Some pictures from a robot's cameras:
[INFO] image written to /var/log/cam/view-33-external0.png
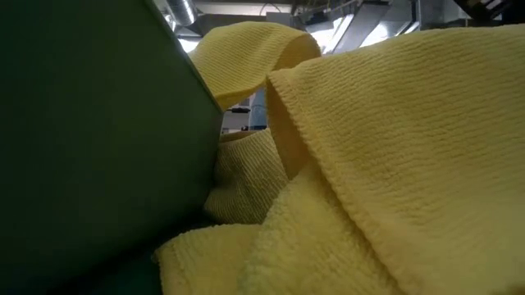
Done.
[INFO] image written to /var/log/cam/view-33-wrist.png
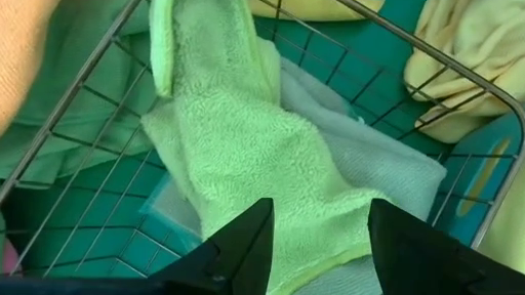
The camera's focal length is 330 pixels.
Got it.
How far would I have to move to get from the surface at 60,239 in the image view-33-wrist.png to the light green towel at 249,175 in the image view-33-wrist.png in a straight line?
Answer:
20.5cm
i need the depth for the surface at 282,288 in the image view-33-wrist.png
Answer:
17.5cm
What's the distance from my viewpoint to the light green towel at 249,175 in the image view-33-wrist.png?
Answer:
17.4cm
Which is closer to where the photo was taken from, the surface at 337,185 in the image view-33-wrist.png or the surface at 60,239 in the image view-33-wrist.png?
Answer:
the surface at 337,185 in the image view-33-wrist.png
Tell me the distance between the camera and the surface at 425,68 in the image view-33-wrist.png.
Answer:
28.1cm
